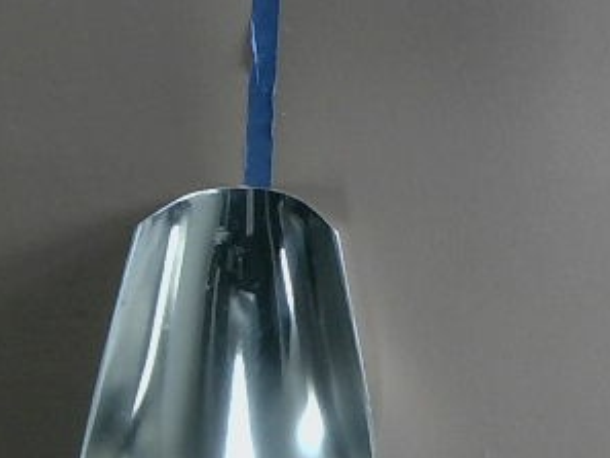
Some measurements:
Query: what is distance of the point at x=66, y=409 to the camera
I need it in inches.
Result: 14.5 inches
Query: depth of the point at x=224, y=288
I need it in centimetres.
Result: 34.2 centimetres
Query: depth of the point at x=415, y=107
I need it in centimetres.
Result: 34.7 centimetres
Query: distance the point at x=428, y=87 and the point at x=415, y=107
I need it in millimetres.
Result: 9 millimetres
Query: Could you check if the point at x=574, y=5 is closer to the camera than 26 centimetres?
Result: no
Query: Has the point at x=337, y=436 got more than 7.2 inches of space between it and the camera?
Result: yes
